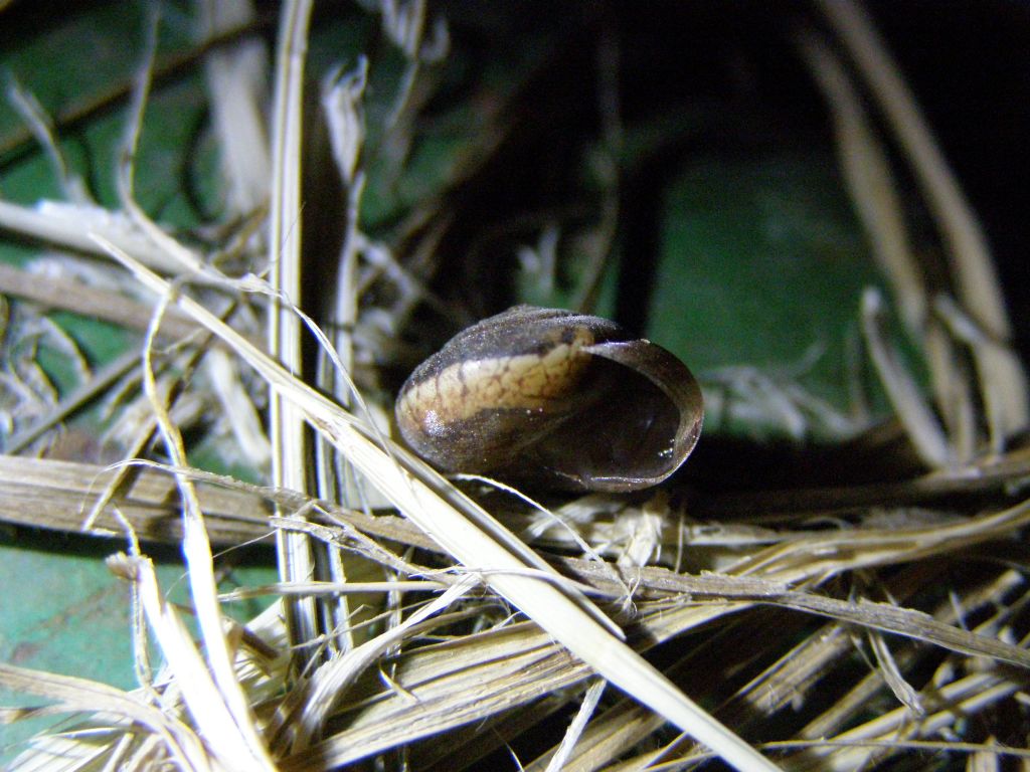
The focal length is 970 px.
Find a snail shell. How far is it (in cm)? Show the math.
Location: (553, 402)
Edges: (400, 394), (701, 413)
Span in pixels = √((701 − 400)² + (413 − 394)²) = 302 px
Actual span ≈ 1.5 cm
Distance = focal length × actual span / span in pixels = 970 × 1.5 / 302 = 4.8 cm
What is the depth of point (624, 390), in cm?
5.3
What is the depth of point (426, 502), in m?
0.050
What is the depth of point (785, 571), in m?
0.054
